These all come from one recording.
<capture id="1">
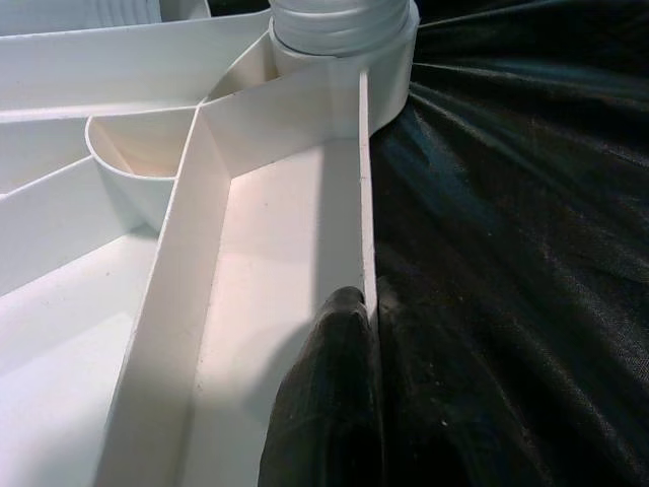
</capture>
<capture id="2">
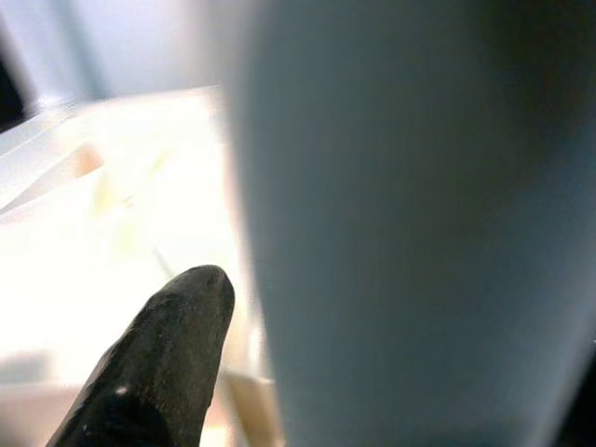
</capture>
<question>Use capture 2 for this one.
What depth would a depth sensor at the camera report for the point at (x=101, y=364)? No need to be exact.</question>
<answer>I'd say 75 mm.</answer>
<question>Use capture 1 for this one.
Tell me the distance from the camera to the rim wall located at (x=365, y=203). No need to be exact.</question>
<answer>Around 109 mm.</answer>
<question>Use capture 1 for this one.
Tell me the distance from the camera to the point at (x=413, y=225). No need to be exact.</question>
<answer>149 mm, roughly.</answer>
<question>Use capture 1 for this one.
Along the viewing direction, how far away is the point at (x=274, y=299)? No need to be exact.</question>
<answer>Looks like 127 mm.</answer>
